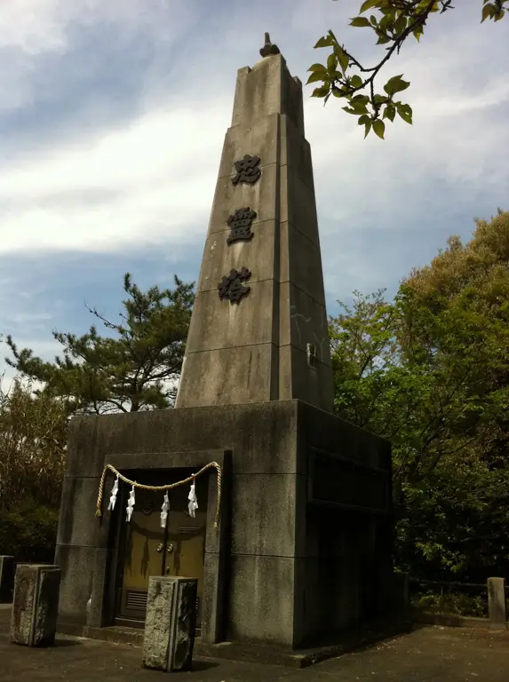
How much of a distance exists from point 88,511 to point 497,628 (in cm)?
706

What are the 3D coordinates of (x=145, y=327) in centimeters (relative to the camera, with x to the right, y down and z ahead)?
(-444, -56, 2345)

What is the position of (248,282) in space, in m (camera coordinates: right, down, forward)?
(-0.10, -0.94, 9.30)

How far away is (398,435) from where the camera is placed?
13656 mm

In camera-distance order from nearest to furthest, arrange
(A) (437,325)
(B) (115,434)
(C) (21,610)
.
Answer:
(C) (21,610)
(B) (115,434)
(A) (437,325)

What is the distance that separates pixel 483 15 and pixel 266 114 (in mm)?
6962

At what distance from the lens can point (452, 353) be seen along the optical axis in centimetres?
1446

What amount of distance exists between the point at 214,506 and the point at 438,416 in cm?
809

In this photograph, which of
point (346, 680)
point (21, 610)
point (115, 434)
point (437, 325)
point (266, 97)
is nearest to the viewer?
point (346, 680)

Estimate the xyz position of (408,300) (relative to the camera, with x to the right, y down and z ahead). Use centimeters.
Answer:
(416, -109, 1563)

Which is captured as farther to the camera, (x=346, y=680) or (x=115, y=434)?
(x=115, y=434)

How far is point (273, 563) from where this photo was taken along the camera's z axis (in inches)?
280

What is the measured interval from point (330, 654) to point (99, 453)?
170 inches

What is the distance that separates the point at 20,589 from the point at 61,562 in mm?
1550

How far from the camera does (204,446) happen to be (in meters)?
8.04

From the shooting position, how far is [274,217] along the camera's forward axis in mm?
9453

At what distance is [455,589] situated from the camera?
11.9 meters

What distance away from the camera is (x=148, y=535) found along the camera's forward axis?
819 cm

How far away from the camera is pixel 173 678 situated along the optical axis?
18.7ft

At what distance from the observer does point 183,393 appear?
923 cm

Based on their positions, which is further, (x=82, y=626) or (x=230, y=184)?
(x=230, y=184)

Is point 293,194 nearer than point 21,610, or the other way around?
point 21,610

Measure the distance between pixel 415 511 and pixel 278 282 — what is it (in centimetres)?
680
